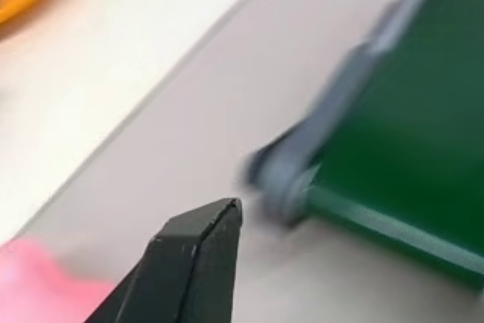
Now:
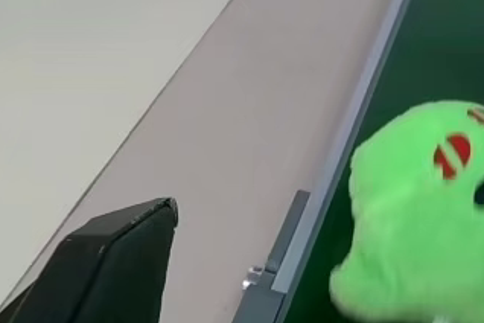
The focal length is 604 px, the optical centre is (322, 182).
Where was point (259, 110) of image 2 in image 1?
out of view
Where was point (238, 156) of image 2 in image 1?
[347, 4]
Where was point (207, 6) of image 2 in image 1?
out of view
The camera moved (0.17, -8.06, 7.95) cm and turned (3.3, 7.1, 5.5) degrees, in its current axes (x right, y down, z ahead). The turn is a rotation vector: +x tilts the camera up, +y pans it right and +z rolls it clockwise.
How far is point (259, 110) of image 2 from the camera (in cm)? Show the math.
In image 1: out of view, so can't triangulate
Depth by eye: about 35.0 cm
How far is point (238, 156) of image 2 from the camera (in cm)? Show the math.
In image 1: (347, 4)
Lens distortion: small
With the camera's turn undone = (347, 4) rotated by (-3.3, -7.1, -5.5) degrees = (257, 43)
Disparity in y = 43 - 156 = -113 px
Pixels from centre = 43 - 182 = -139 px
Depth = (focal length * move down - pixels from centre * move ahead) / disparity = (604 * (-8.06) - (-139) * 7.95) / (-113) = (-4868.24 - (-1105.05)) / (-113) = -3763.19 / (-113) = 33.3 cm
